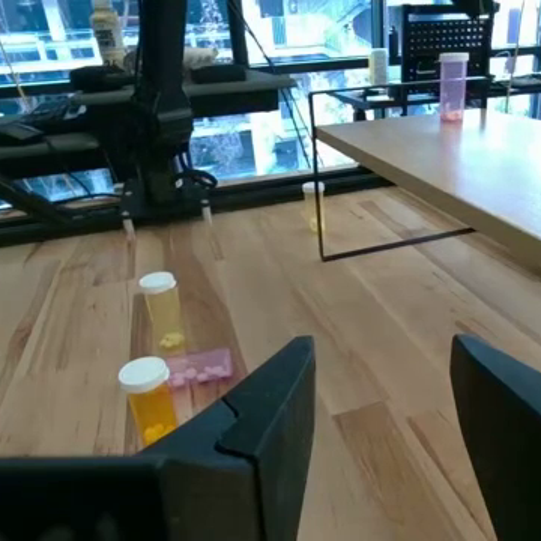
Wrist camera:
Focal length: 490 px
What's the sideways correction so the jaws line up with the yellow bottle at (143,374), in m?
Left by 0.12 m.
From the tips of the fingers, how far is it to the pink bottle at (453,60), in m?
0.40 m.
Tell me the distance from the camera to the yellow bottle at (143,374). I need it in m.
0.27 m.
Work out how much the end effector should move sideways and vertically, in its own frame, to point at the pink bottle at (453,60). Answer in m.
Right by 0.09 m, up by 0.08 m.
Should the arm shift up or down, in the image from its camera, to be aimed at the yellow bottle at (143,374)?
Down.
